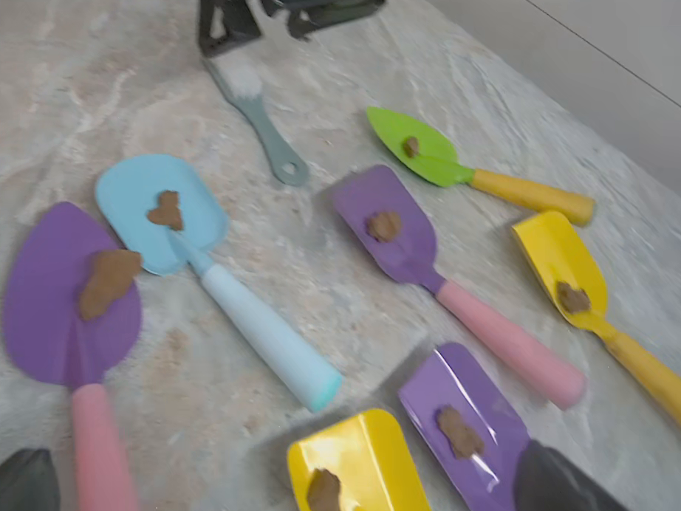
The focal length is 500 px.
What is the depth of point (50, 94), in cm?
37.7
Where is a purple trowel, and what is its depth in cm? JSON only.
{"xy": [369, 193], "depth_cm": 37.9}
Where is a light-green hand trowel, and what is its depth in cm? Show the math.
Position in the image: (419, 145)
Opposite edges: (373, 128), (585, 224)
Apparent size = sqrt((585 - 373)**2 + (224 - 128)**2) = 233 px
True size ~ 19.2 cm
Distance = focal length * true size / apparent size = 500 * 19.2 / 233 = 41.2 cm
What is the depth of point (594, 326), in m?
0.37
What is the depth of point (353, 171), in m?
0.41
